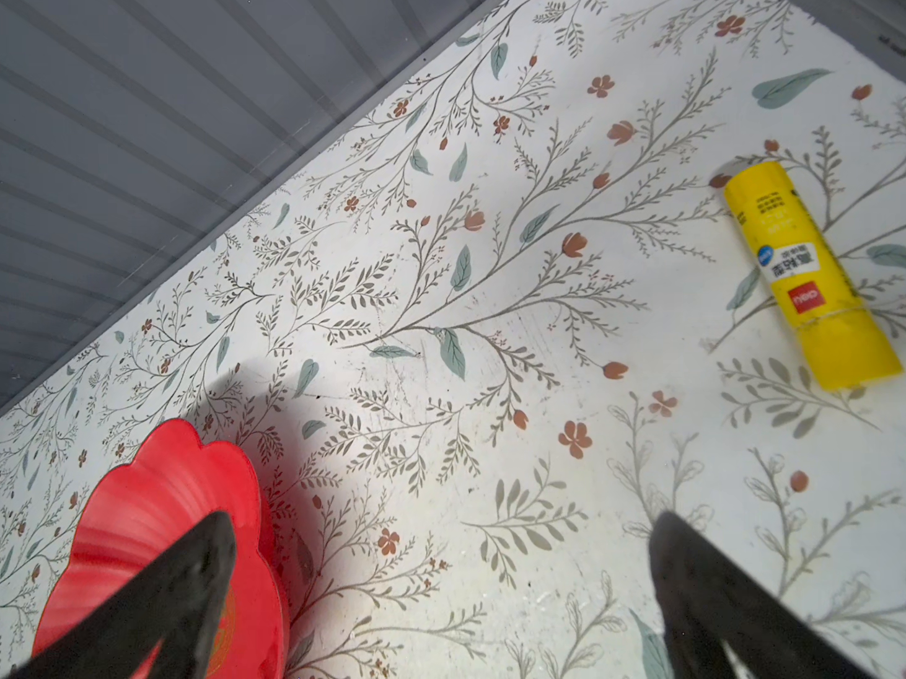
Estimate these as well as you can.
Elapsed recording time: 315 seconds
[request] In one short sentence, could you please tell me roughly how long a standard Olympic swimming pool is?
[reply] A standard Olympic swimming pool is 50 metres long.
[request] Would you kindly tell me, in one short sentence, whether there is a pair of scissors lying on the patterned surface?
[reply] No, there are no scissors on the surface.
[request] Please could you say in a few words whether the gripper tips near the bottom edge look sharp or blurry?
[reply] They look blurry.
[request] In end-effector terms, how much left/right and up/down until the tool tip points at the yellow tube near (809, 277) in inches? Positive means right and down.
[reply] [6.0, -0.7]
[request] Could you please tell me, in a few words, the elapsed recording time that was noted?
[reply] 315 seconds
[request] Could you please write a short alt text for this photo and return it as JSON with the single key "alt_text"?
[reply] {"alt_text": "A red scalloped dish and a yellow glue stick on a white surface with a floral pattern, with dark gripper tips at the bottom edge."}
